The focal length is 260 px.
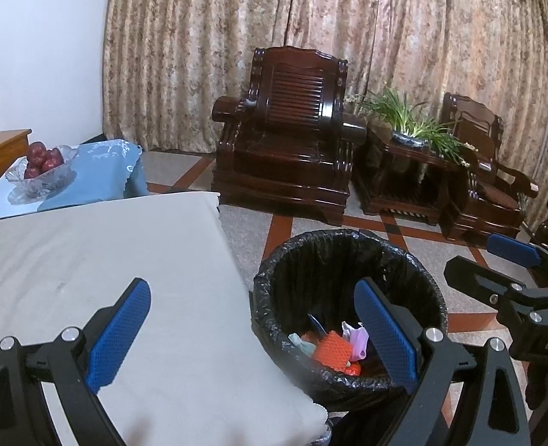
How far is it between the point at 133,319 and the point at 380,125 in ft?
6.764

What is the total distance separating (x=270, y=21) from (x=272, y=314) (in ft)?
6.756

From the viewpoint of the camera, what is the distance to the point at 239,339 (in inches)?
13.10

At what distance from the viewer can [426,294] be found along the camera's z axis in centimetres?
42.1

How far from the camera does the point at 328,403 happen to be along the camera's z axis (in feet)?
0.888

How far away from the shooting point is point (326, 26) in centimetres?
156.1

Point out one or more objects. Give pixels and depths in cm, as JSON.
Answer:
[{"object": "bin", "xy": [285, 272], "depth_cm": 45.9}]

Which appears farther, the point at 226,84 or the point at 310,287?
the point at 226,84

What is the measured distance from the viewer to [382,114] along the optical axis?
1.579m

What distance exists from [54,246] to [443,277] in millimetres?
1647

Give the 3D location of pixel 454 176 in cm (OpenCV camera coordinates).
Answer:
(128.7, -30.7, 148.8)

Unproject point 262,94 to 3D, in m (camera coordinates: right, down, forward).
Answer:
(-0.072, -0.930, 1.722)

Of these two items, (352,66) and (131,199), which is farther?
(352,66)

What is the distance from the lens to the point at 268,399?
0.867 feet

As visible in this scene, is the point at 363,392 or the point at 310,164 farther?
the point at 310,164

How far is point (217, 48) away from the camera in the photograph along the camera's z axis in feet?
5.778

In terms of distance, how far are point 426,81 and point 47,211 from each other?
96.53 inches

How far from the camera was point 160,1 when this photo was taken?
147.2cm
